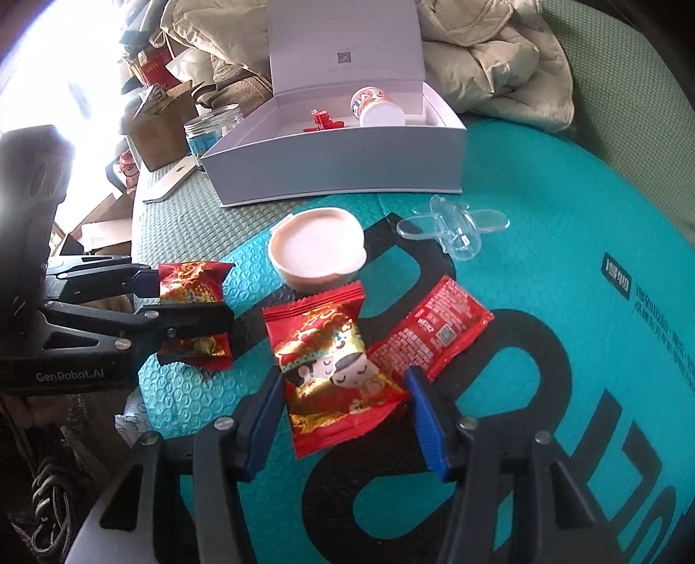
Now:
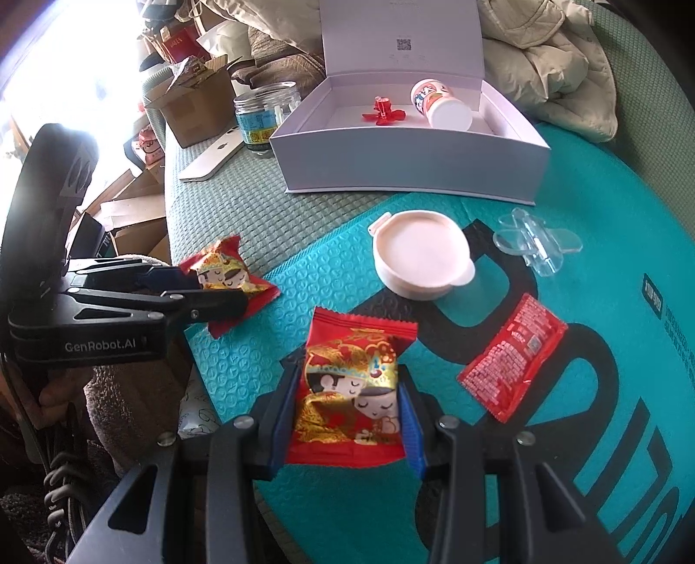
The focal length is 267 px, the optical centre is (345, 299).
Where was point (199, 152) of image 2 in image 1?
[162, 175]
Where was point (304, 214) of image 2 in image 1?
[232, 225]
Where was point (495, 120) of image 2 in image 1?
[431, 118]
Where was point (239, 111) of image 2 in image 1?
[188, 135]
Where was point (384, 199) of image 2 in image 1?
[302, 204]
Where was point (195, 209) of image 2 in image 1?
[150, 227]
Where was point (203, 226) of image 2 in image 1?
[154, 242]
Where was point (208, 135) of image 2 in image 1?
[172, 159]
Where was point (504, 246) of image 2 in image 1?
[410, 232]
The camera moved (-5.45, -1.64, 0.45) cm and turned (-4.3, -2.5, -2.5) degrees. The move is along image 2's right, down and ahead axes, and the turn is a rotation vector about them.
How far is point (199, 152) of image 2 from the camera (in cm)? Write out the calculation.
Same point in image 1: (162, 175)
Lens distortion: too large to triangulate
Depth by eye ≈ 32.9 cm
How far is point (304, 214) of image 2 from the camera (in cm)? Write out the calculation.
Same point in image 1: (232, 225)
Lens distortion: too large to triangulate
Depth by eye ≈ 21.0 cm
